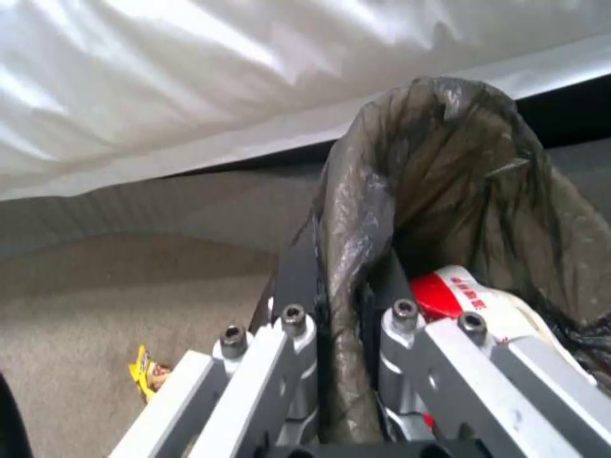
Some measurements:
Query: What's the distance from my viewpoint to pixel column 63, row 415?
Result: 56.2 cm
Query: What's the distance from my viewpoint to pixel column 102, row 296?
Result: 67.9 cm
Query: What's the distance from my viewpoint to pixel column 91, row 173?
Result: 45.3 cm
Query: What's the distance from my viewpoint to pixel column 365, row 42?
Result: 33.3 cm
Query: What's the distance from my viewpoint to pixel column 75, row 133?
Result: 40.6 cm
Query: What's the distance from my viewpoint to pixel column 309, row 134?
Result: 40.5 cm
